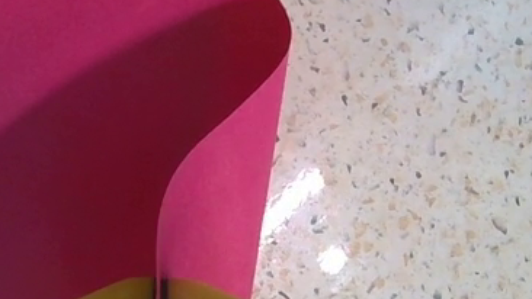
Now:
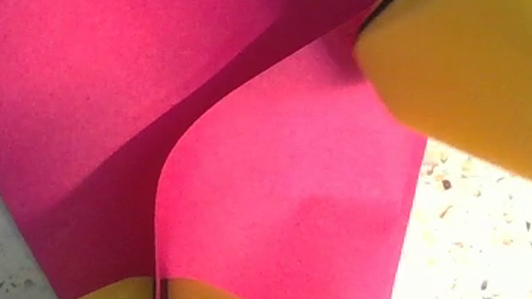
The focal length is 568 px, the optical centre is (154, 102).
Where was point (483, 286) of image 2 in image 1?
[313, 221]
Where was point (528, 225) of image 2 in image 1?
[349, 169]
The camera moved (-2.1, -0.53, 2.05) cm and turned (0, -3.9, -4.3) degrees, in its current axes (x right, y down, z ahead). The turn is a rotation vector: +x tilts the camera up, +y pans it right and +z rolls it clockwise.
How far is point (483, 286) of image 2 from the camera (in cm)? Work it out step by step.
Match in image 1: (313, 221)
Lens distortion: small
Without the rotation = (313, 221) rotated by (0, 3.9, 4.3) degrees = (346, 237)
Shift in x = 346 - 483 = -137 px
Pixels from centre = 346 - 154 = 192 px
Depth = (focal length · move right - pixels from centre · move ahead) / shift = (568 · (-2.1) - 192 · 2.05) / (-137) = (-1192.8 - 393.6) / (-137) = -1586.4 / (-137) = 11.6 cm
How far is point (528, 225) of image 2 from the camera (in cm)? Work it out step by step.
Match in image 1: (349, 169)
Lens distortion: too large to triangulate
Depth by eye ≈ 11.6 cm
